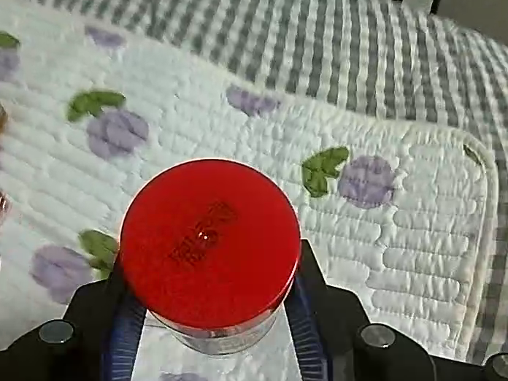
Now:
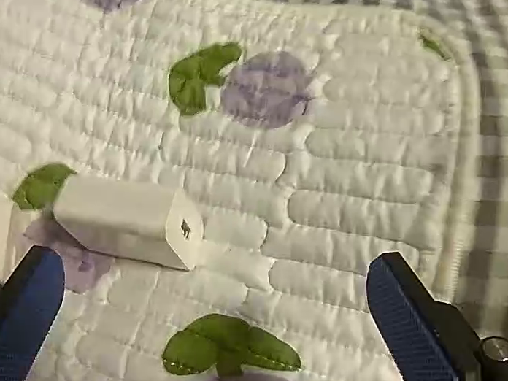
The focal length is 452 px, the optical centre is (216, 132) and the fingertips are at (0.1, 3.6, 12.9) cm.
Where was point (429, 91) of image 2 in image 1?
[468, 187]
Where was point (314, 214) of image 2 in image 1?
[399, 262]
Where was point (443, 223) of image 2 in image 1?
[474, 268]
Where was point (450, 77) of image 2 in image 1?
[482, 177]
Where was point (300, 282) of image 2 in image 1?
[390, 303]
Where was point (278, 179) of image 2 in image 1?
[377, 240]
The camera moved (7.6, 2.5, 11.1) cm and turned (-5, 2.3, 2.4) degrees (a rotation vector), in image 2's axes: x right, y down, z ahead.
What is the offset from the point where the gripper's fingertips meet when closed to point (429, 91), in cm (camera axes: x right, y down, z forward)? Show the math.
In image 1: (468, 187)
Lens distortion: too large to triangulate
Estimated depth ≈ 18.6 cm
Right of the camera ≈ 9.5 cm
Down from the camera ≈ -1.8 cm
From the fingertips = (right, down, depth) − fingertips = (9.5, -1.8, 18.6) − (0.1, 3.6, 12.9) = (9.4, -5.4, 5.7) cm
If I closed now, would that point be between the fingertips? no
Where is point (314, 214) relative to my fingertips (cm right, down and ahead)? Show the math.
In image 1: (399, 262)
Lens distortion: too large to triangulate
Estimated depth ≈ 18.0 cm
Right of the camera ≈ 4.0 cm
Down from the camera ≈ 3.4 cm
From the fingertips = (right, down, depth) − fingertips = (4.0, 3.4, 18.0) − (0.1, 3.6, 12.9) = (3.9, -0.2, 5.1) cm
If I closed now, would that point be between the fingertips? no
